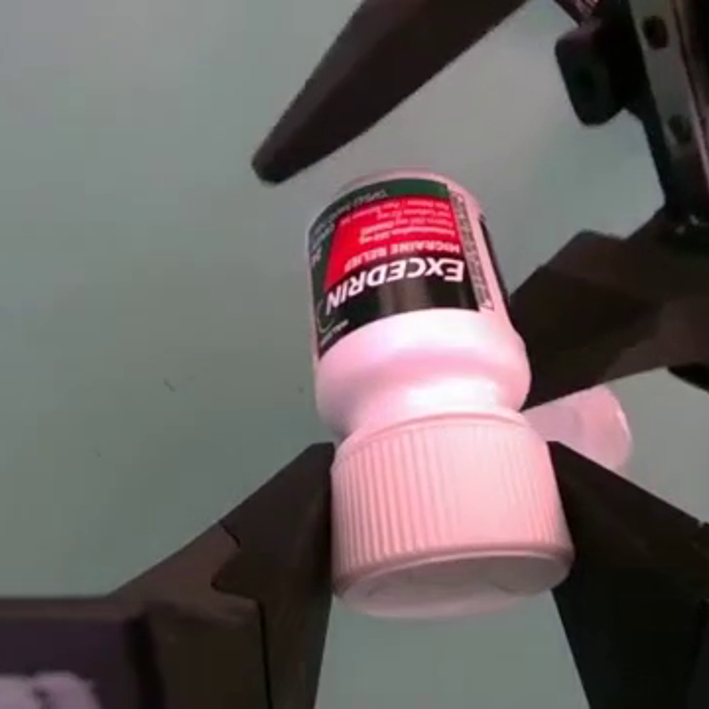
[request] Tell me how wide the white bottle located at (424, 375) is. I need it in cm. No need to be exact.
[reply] Around 3 cm.
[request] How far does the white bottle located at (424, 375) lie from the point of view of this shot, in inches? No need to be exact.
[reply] Around 4 in.
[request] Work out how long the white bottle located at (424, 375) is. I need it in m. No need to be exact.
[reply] Around 0.07 m.
